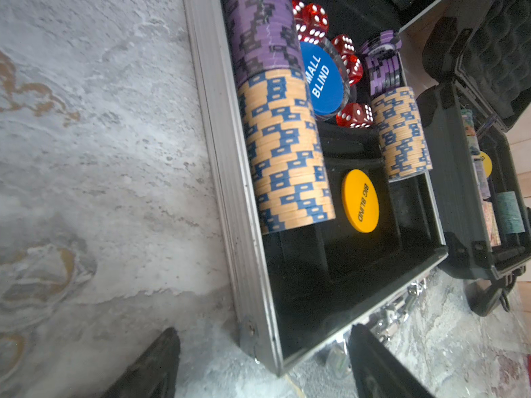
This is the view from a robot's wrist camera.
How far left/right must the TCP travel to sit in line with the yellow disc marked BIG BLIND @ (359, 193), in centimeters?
For the yellow disc marked BIG BLIND @ (359, 193): 7.0 cm right.
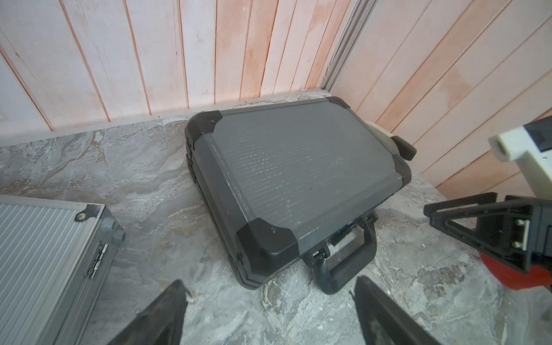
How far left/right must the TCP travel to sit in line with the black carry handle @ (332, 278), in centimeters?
For the black carry handle @ (332, 278): 8.1 cm right.
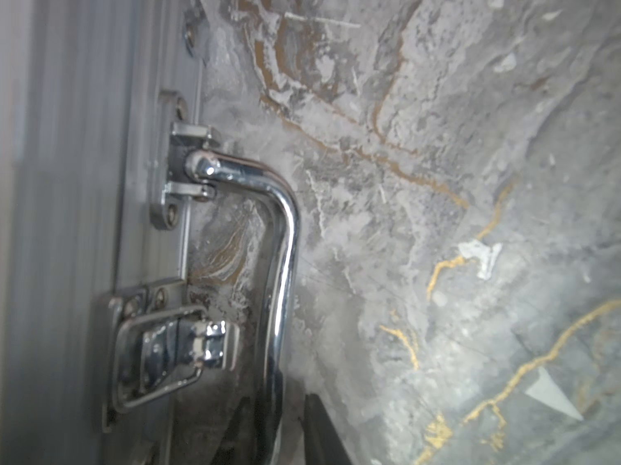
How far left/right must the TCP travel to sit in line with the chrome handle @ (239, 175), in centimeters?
For the chrome handle @ (239, 175): 1.4 cm left.
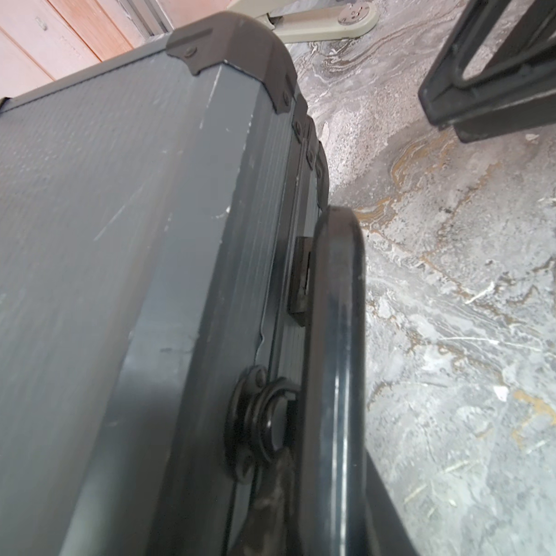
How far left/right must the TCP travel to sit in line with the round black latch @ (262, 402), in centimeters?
For the round black latch @ (262, 402): 1.6 cm left.
